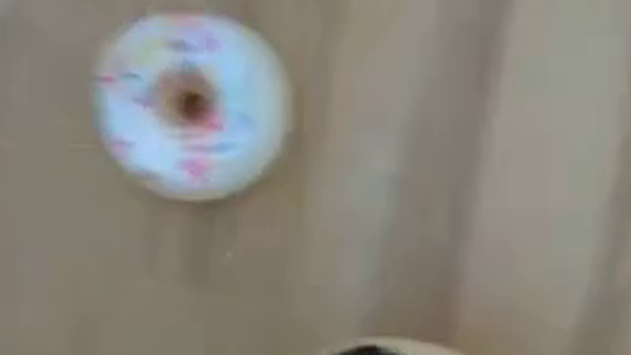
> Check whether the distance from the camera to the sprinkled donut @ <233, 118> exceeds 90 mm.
yes
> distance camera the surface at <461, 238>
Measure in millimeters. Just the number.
216
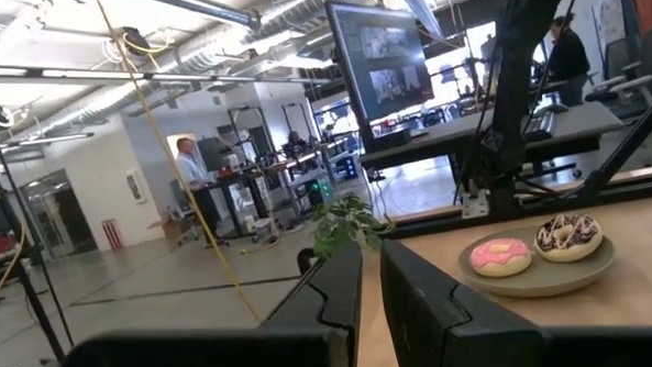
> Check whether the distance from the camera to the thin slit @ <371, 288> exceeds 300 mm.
yes
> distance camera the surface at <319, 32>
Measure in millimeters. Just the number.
5121
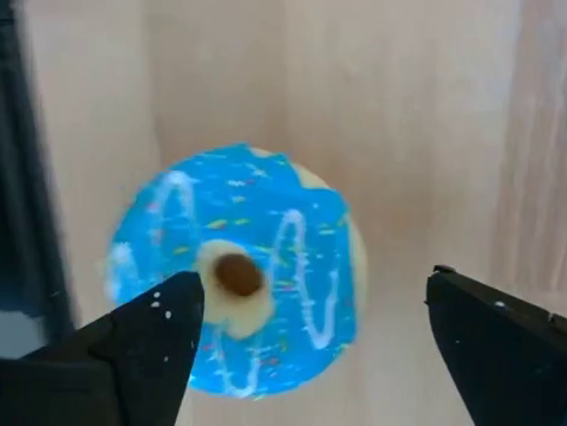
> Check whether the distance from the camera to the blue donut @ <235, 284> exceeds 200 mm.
no
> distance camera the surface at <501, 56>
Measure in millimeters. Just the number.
116
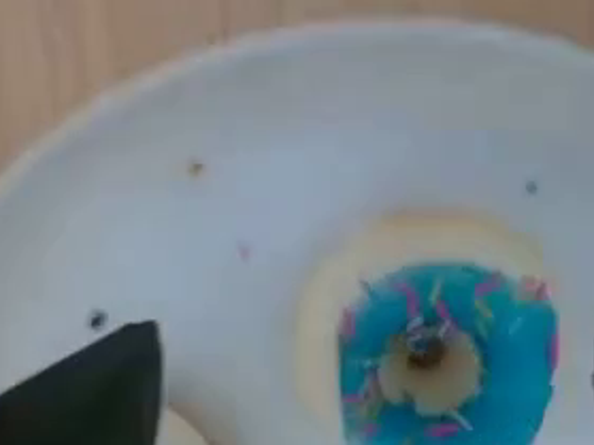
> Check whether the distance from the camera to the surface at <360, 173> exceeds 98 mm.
yes
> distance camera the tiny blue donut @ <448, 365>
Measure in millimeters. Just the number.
121
